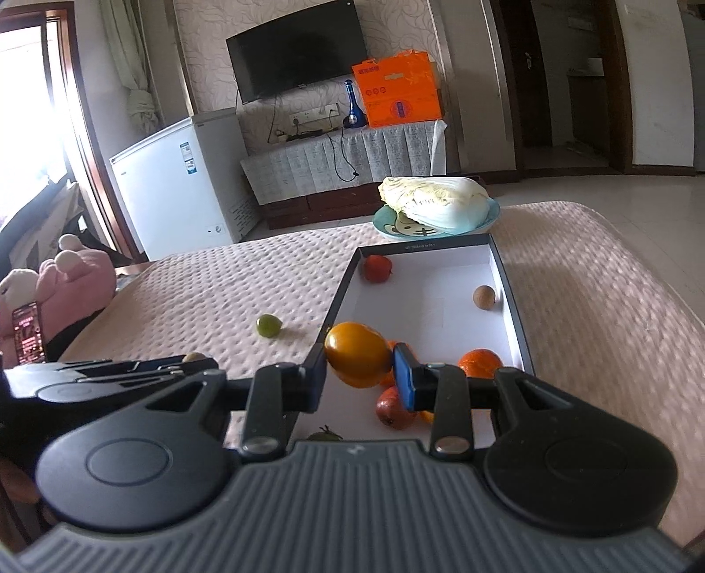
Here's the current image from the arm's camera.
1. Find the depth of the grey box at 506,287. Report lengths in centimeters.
About 29.1 centimeters.
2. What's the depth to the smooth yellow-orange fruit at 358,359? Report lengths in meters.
About 0.137 meters.
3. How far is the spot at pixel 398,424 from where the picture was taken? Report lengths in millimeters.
Close to 217 millimeters.
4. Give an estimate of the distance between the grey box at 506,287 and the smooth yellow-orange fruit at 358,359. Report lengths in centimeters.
Straight line: 21.1 centimeters.
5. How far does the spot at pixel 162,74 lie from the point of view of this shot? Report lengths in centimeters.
Looks like 193.0 centimeters.
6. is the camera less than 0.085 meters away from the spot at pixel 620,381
no
